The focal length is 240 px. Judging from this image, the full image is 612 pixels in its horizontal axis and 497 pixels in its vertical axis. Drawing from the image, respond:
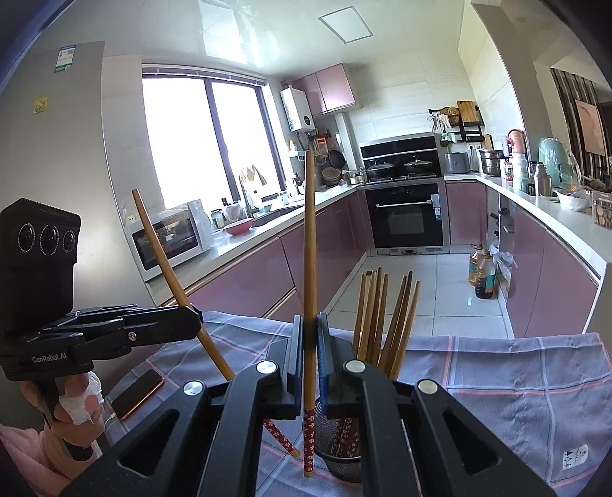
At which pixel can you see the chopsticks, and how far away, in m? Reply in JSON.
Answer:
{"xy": [381, 316], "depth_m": 0.210}

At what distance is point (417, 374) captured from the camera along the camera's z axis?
28.9cm

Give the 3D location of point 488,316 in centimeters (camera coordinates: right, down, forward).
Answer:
(120.3, 34.5, 119.3)

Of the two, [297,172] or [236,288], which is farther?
[297,172]

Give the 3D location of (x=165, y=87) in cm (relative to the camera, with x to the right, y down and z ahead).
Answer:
(-108.8, -135.6, 115.8)

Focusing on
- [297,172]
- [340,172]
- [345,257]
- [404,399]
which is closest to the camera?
[404,399]

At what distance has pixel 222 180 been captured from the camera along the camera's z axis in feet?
5.734

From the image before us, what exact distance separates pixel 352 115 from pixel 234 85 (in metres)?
1.449

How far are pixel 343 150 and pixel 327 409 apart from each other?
302.9cm

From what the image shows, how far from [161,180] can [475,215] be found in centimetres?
263.0

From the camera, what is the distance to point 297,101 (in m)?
2.174

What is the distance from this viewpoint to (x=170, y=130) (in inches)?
50.41

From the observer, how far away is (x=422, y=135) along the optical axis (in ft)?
6.812

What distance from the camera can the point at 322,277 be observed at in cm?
168.3

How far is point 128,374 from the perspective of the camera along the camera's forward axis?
1.338ft

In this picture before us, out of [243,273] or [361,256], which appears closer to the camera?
[243,273]

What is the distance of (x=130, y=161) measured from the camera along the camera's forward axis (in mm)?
968

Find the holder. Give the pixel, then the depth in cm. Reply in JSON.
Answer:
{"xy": [336, 458], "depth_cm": 14.0}

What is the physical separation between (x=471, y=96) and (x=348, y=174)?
187.1cm
